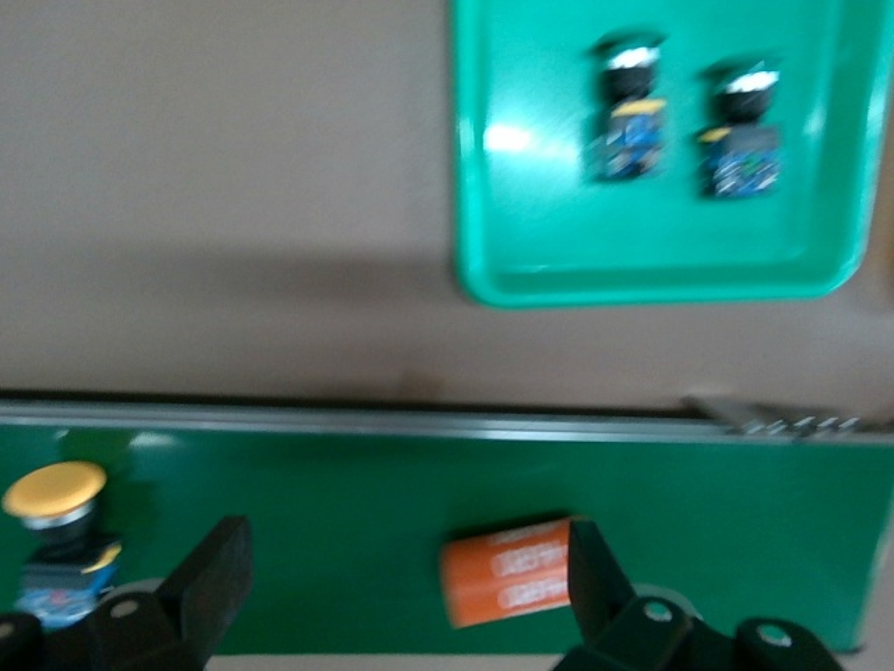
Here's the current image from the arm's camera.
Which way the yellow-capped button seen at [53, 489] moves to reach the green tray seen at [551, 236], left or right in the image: right.
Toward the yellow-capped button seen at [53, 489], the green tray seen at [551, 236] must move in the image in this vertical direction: down.
